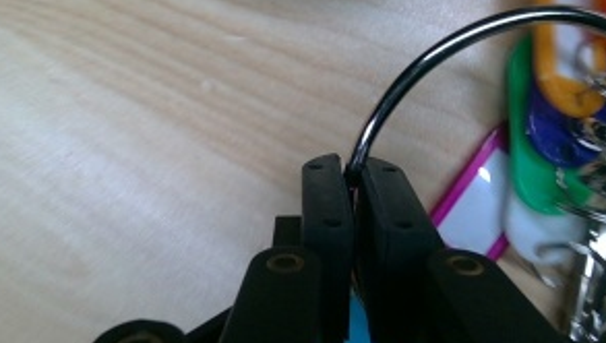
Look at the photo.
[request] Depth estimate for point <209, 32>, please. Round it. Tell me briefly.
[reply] About 12 centimeters.
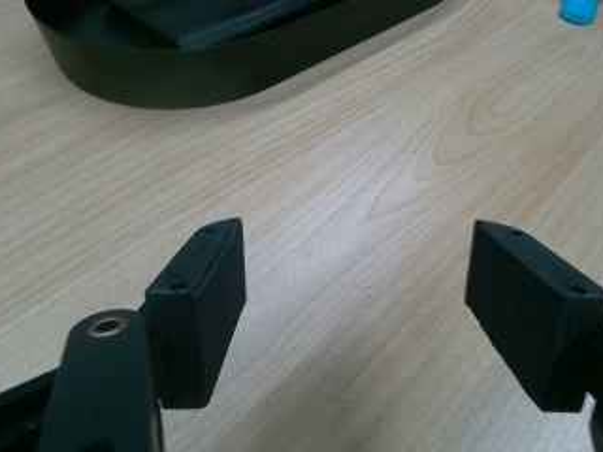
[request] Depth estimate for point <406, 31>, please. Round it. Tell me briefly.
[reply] About 26 centimeters.
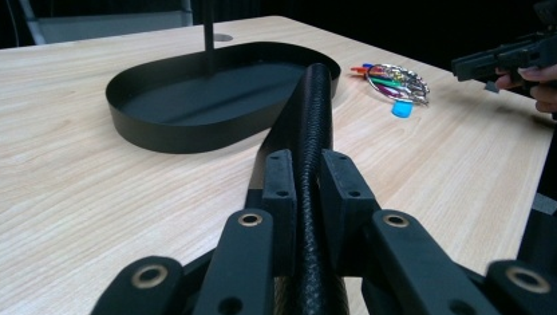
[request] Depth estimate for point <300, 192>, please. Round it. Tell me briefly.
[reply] About 11 centimeters.
